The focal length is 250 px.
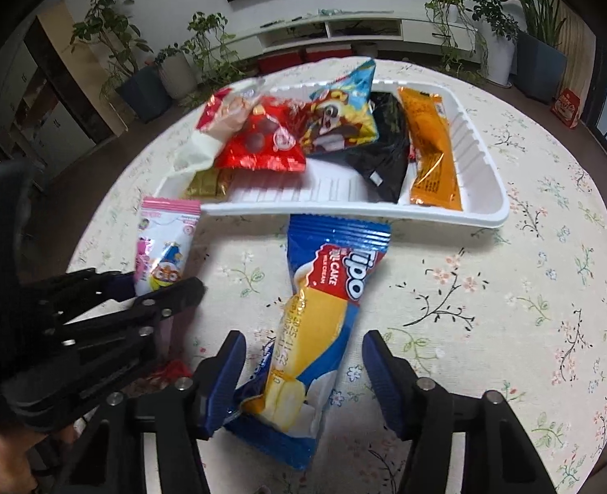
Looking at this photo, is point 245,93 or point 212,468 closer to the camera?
point 212,468

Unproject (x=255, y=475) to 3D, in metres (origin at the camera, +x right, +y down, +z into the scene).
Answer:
(-0.026, 0.122, 0.090)

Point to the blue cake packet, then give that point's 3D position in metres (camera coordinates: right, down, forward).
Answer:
(322, 315), at (0.008, 0.029, 0.105)

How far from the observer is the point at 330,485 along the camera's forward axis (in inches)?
3.23

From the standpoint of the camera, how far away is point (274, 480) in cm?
8.8

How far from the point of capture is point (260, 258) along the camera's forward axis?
0.161 m

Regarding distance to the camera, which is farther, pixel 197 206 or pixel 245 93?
pixel 245 93

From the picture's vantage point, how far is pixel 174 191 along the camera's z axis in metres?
0.194

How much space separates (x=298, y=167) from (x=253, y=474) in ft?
0.640

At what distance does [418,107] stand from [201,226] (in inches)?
7.84

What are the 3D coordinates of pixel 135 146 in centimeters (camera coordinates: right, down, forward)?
(-135.4, -85.7, 158.2)

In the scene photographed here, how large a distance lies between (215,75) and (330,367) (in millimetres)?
2050

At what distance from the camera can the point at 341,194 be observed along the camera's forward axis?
0.175 metres

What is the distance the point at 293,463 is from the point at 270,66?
2.097 m

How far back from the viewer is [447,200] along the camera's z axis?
0.147 m

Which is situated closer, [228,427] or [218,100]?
[228,427]

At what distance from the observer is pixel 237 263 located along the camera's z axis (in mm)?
164

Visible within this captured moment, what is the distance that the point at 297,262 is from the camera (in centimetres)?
12.1
